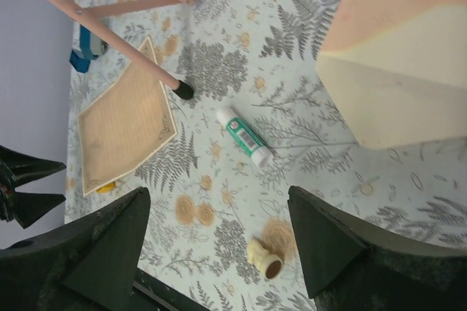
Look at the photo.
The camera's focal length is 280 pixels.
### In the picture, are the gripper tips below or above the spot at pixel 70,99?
below

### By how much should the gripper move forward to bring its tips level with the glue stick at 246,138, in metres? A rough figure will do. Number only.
0.12

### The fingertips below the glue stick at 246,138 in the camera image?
yes

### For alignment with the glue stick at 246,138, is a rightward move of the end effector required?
yes

